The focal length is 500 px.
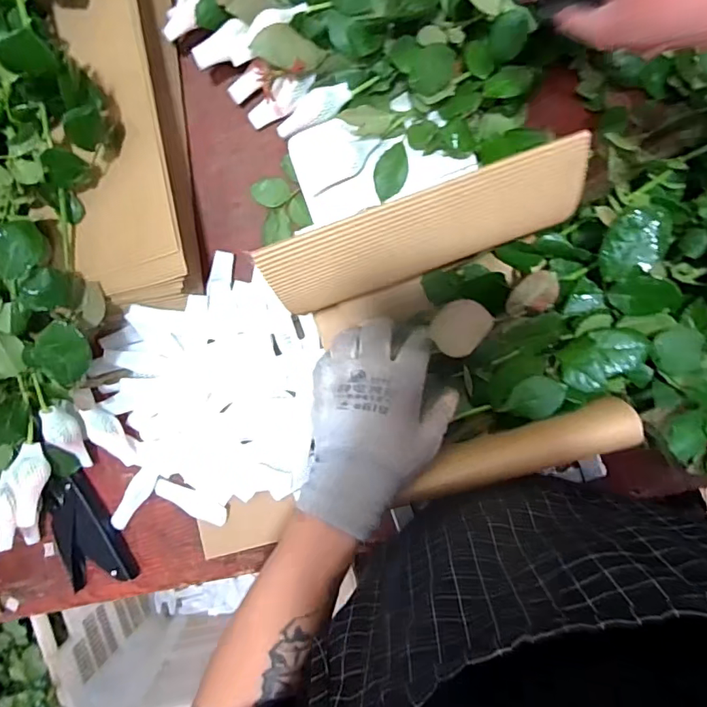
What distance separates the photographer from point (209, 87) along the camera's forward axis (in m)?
0.538

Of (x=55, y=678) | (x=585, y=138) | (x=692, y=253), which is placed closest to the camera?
(x=585, y=138)

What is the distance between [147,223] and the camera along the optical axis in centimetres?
45.7

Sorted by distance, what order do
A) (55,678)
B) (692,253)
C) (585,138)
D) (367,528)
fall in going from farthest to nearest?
(55,678), (692,253), (367,528), (585,138)

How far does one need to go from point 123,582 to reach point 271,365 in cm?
32.7

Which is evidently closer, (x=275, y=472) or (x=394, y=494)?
(x=394, y=494)

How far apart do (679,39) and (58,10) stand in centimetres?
51.8

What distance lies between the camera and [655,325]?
0.394 m

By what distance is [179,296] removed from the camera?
1.626ft

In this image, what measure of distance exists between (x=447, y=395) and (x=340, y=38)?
1.155 feet

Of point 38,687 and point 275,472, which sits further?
point 38,687

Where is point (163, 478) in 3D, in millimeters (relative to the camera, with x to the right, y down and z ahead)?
(-216, 142, 570)

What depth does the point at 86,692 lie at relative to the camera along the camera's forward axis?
1180 millimetres

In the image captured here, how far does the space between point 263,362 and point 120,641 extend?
1.229 metres

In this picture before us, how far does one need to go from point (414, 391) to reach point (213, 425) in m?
0.279

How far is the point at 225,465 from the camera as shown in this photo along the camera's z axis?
21.91 inches

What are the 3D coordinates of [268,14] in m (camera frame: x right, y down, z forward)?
(-0.079, -0.315, 0.468)

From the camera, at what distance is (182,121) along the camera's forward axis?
0.536m

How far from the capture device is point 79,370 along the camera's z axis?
1.534ft

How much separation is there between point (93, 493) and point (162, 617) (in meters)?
1.133

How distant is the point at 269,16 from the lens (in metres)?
0.467

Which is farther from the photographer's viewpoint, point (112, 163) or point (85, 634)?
point (85, 634)

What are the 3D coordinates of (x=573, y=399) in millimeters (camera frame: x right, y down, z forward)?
(168, 35, 386)
